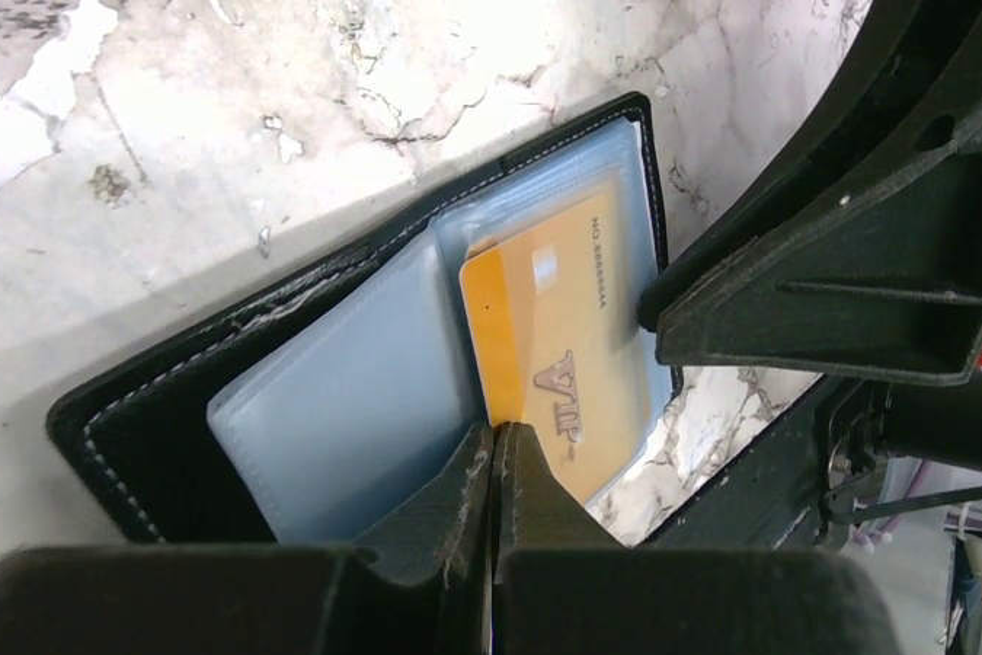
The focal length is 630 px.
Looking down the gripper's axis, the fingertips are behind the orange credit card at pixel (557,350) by 2.6 cm.
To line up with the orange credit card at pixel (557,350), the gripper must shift right.
